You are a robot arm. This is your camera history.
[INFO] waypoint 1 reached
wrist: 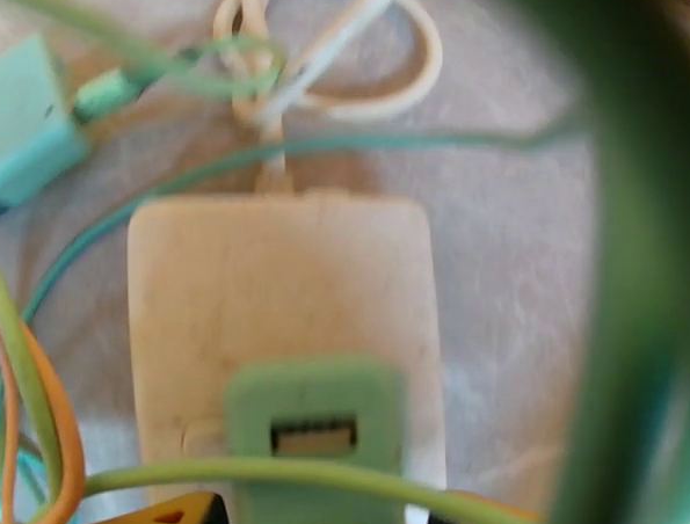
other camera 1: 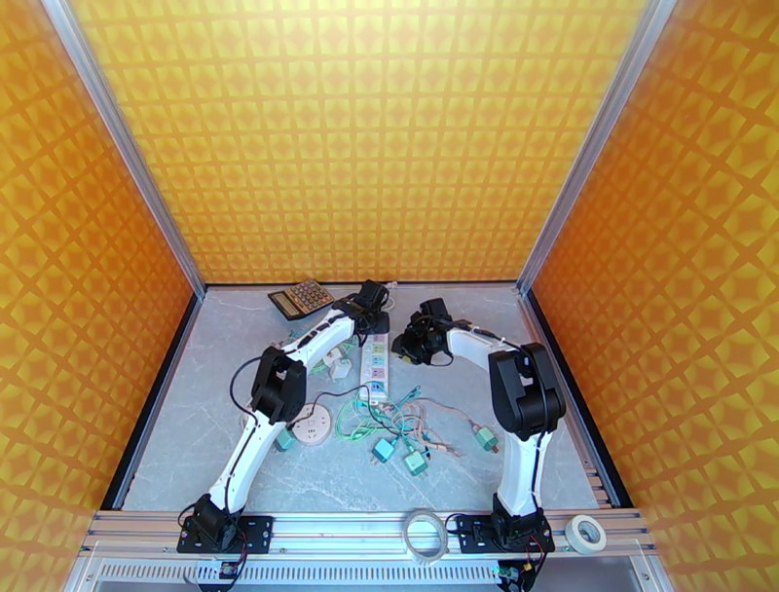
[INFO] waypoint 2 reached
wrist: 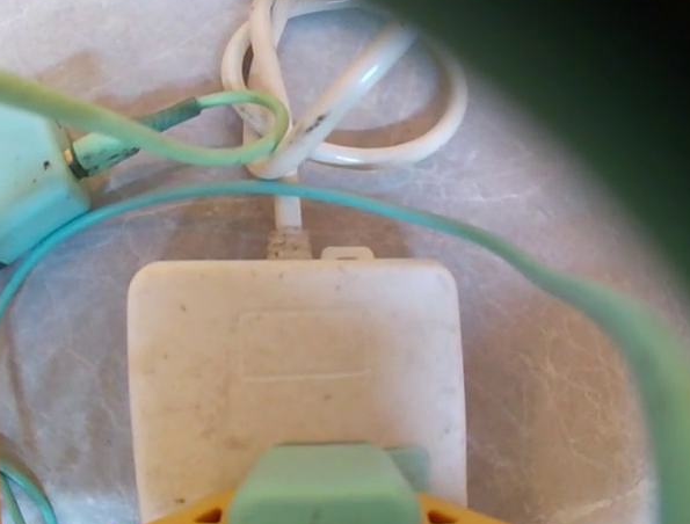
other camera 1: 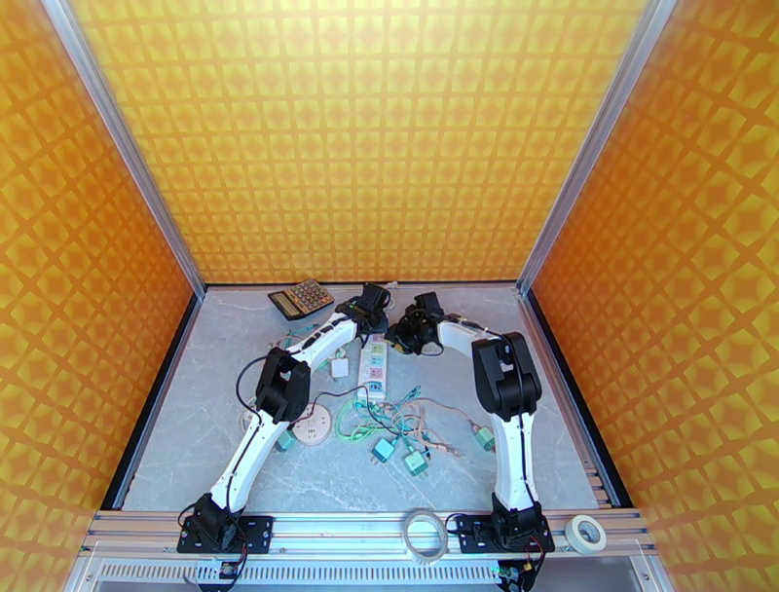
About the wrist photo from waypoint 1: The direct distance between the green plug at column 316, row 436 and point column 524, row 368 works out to 11.1 cm.
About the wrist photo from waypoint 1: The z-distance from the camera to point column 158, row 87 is 14.4 cm.
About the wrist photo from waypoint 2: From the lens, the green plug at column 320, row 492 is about 5.8 cm away.
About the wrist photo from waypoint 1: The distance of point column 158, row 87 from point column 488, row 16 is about 14.1 cm.
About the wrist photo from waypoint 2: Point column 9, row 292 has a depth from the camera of 11.7 cm.
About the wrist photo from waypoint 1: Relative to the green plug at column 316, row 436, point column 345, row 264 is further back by 3.9 cm.
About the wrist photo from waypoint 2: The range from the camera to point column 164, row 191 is 13.4 cm.
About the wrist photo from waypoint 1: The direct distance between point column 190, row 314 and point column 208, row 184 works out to 5.0 cm.
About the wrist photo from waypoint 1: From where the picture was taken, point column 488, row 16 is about 18.7 cm away.
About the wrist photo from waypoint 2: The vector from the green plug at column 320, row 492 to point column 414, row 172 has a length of 11.6 cm.
